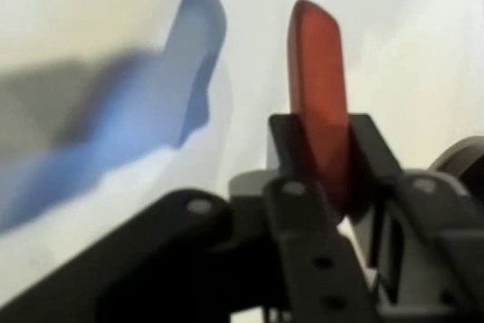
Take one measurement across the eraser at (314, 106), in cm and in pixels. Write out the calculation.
Actual size ≈ 1.3 cm
Endpoints: (291, 109), (346, 104)
Size in the image = sqrt((346 - 291)^2 + (109 - 104)^2) = 55 px
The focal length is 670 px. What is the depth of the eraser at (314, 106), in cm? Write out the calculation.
Distance = focal length * actual size / size in the image = 670 * 1.3 / 55 = 15.8 cm
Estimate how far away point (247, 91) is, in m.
0.226
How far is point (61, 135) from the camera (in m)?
0.173
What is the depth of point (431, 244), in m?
0.105
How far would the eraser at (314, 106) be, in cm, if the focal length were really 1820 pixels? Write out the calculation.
Distance = focal length * actual size / size in the image = 1820 * 1.3 / 55 = 43.0 cm
